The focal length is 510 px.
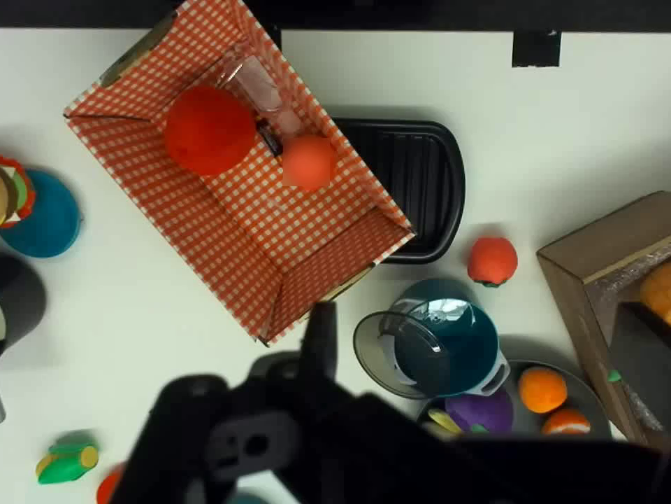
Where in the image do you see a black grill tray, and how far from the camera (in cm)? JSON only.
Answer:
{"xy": [424, 189], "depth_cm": 55.3}

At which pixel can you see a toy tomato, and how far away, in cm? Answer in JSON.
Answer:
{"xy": [493, 261], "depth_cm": 53.7}

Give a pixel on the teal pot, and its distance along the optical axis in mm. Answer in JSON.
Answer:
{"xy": [477, 343], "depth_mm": 568}

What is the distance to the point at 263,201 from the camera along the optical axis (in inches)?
21.42

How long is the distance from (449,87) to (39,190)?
18.02 inches

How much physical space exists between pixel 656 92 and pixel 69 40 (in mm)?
613

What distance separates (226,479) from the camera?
0.111 m

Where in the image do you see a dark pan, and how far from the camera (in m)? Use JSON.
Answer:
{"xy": [588, 402], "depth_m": 0.583}

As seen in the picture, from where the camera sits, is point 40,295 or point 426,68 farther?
point 40,295

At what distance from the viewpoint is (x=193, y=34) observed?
44.9cm

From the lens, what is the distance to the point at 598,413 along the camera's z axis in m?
0.582

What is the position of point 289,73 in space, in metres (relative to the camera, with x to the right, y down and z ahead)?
(-0.037, -0.147, 0.426)

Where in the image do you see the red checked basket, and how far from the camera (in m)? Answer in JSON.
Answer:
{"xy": [253, 231], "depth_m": 0.554}

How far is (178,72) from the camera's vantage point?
487 millimetres

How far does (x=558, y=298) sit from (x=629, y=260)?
121mm

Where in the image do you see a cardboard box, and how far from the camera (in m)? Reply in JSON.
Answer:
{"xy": [637, 231], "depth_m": 0.488}

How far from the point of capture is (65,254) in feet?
2.003

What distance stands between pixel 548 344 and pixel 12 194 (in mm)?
615

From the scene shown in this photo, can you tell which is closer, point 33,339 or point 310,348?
point 310,348

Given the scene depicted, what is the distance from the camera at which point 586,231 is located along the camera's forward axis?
546 millimetres

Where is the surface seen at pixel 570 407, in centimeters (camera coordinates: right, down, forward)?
(27.9, 18.5, 58.8)

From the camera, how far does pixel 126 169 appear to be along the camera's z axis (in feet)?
1.537

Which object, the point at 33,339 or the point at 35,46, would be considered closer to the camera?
the point at 35,46
